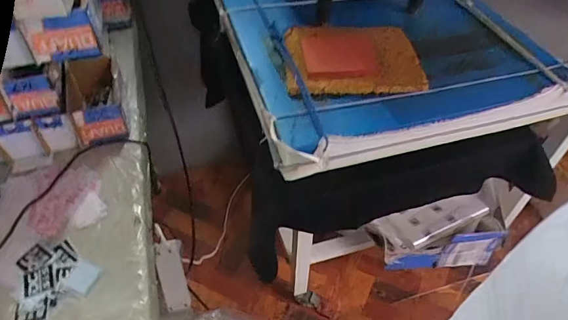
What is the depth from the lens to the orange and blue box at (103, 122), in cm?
69.2
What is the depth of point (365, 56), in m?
0.49
